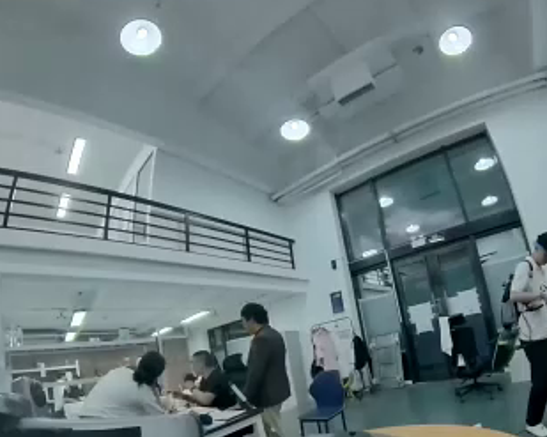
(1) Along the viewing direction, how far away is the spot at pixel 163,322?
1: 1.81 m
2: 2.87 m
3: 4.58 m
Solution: 3
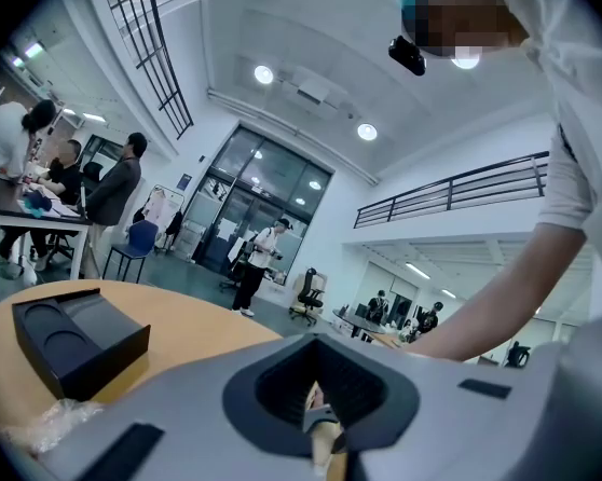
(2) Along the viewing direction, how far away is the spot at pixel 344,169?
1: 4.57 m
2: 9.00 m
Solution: 1
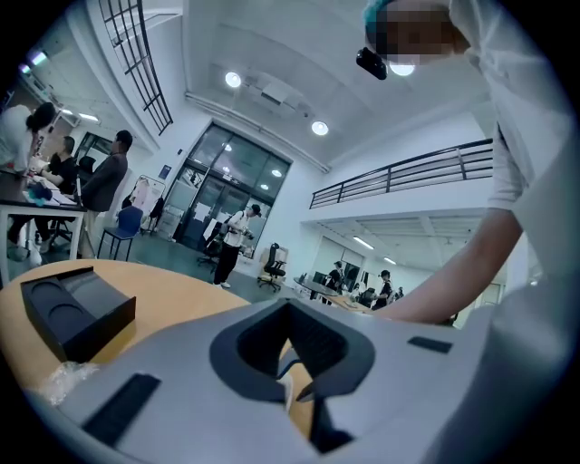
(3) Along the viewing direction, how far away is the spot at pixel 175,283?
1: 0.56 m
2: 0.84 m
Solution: 1
